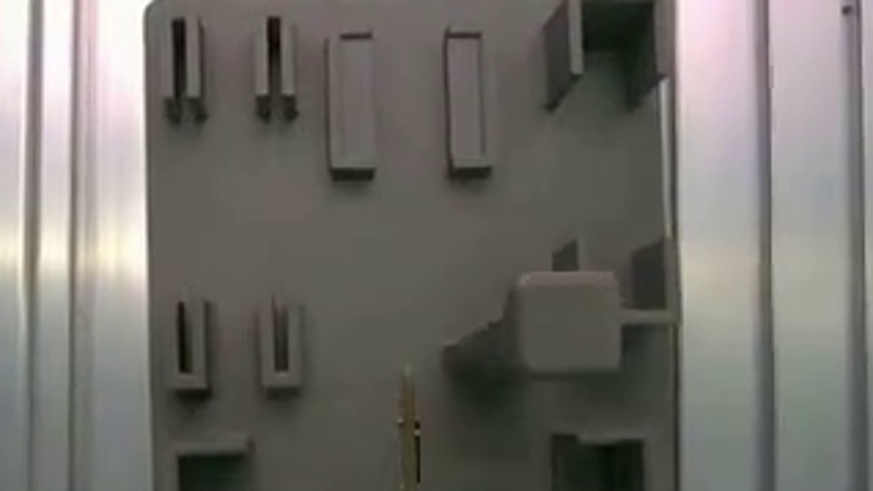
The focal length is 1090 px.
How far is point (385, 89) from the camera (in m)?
0.432
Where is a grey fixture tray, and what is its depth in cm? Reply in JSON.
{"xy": [399, 182], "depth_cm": 43.2}
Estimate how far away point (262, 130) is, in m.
0.431
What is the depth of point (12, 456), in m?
0.432
